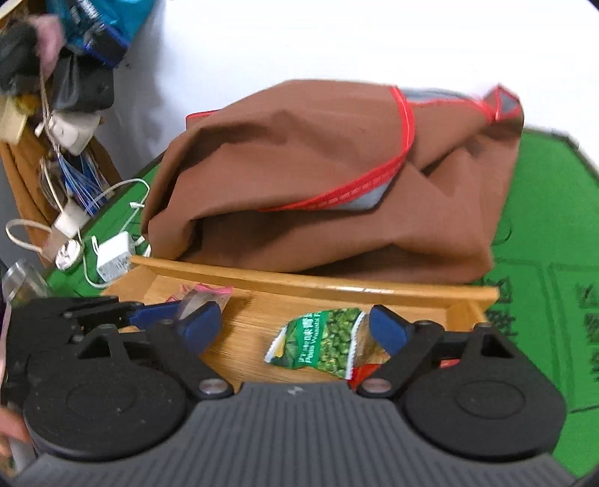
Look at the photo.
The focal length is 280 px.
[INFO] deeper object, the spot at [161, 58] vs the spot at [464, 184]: The spot at [161, 58].
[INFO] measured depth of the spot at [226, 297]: 22.8cm.
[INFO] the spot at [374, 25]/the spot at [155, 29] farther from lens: The spot at [155, 29].
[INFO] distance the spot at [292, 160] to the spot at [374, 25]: 45.8cm.
